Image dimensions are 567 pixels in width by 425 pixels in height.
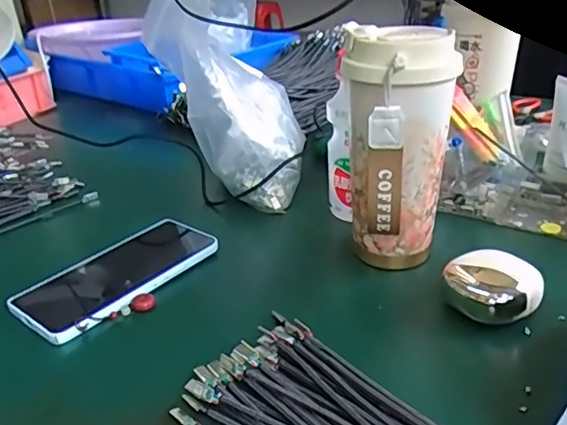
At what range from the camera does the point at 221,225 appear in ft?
2.000

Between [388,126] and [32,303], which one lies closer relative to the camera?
[388,126]

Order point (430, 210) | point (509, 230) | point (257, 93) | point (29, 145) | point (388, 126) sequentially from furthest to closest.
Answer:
point (29, 145) → point (257, 93) → point (509, 230) → point (430, 210) → point (388, 126)

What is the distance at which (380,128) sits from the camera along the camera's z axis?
389 mm

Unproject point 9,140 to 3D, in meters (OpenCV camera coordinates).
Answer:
(-0.332, -0.087, 0.669)

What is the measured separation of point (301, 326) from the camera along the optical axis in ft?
1.276

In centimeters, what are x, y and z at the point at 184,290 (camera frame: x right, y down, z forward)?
(-8.7, 6.8, 48.4)

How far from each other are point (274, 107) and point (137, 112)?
36.6cm

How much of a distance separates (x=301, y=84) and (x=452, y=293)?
0.514 m

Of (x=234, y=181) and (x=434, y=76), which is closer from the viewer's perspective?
(x=434, y=76)

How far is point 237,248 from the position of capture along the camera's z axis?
0.618 meters

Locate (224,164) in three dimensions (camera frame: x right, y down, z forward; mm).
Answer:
(-61, -50, 575)

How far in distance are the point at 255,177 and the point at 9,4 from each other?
2.190 feet

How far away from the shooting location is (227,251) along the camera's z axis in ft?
2.029

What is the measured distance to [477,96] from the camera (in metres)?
0.606

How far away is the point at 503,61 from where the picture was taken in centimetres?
60.0

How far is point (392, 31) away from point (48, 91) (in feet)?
2.344

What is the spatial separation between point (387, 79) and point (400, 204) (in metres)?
0.097

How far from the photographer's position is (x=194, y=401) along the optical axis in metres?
0.340

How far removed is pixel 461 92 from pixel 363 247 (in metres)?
0.240

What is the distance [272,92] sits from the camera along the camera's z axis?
60.1cm

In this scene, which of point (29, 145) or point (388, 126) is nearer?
point (388, 126)

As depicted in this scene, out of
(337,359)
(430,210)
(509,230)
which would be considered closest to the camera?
(337,359)
